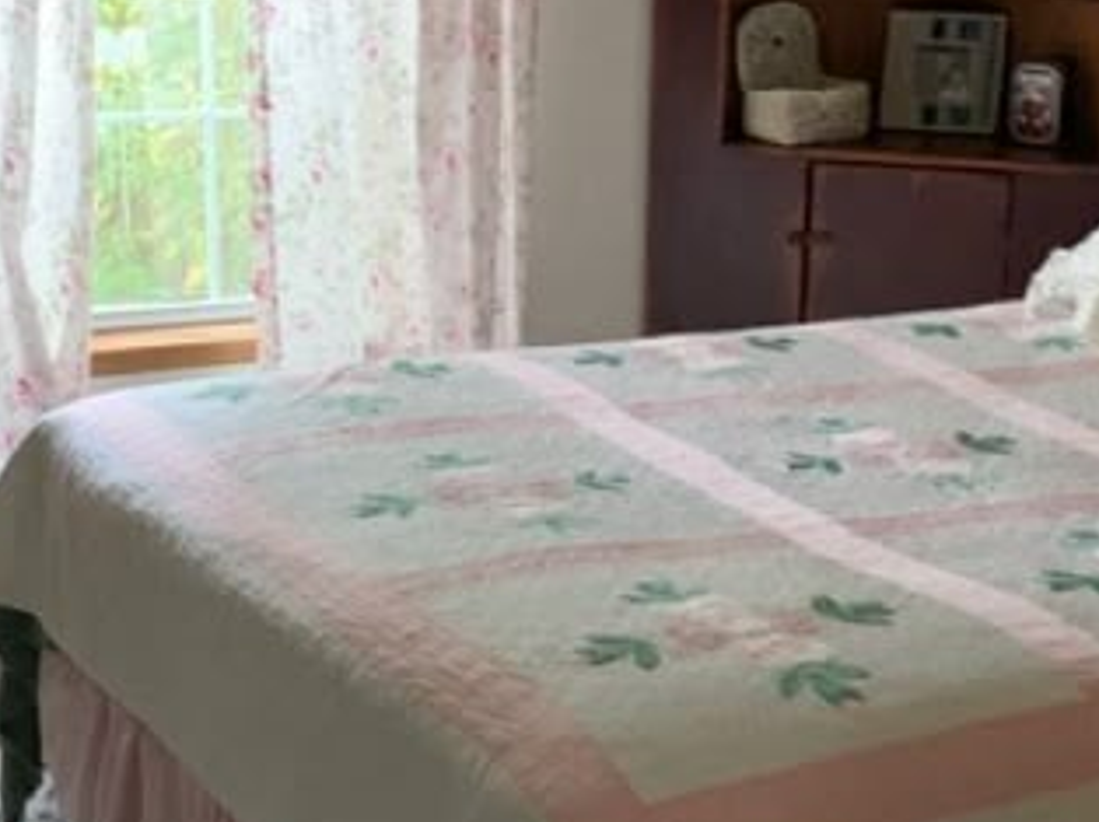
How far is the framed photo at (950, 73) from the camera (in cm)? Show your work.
Opposite edges: (940, 4), (940, 142)
True size ≈ 25.1 cm
Size in pixels = 142 - 4 = 138 px
Focal length ≈ 2460 px
Depth = focal length * true size / size in pixels = 2460 * 25.1 / 138 = 447.4 cm
